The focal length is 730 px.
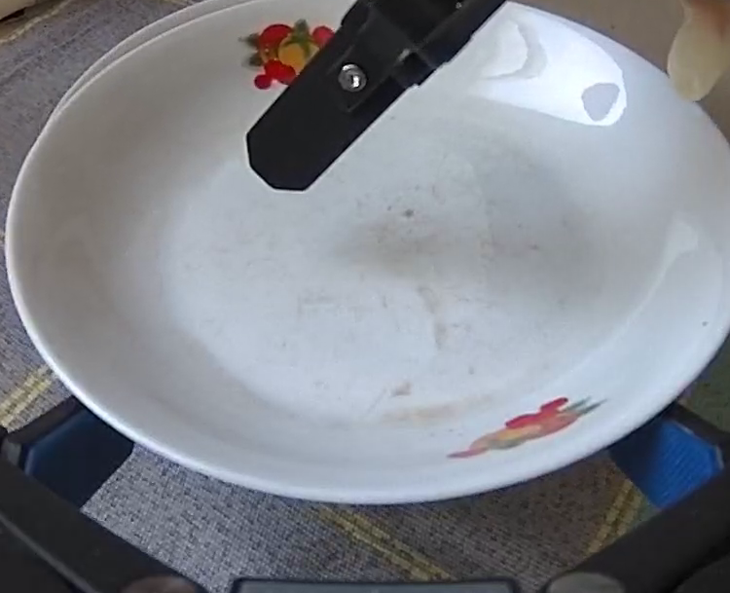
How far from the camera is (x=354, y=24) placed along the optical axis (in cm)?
12.7

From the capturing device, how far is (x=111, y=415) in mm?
110

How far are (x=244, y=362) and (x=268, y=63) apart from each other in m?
0.098

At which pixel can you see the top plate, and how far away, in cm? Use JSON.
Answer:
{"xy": [383, 256], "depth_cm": 18.2}

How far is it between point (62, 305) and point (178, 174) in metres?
0.061

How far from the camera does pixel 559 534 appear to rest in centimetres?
18.6

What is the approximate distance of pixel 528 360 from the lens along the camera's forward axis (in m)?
0.161

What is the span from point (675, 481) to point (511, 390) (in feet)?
0.171

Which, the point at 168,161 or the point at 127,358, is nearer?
the point at 127,358

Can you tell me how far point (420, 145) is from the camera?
0.202 metres

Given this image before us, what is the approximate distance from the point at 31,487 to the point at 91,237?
0.092 meters

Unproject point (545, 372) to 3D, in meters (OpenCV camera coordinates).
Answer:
(0.039, 0.017, 0.157)

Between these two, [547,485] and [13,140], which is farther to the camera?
[13,140]

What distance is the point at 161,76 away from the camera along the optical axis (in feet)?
0.622

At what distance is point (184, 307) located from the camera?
164mm

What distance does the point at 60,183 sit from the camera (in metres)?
0.160

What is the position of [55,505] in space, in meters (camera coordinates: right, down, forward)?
(-0.036, 0.026, 0.079)
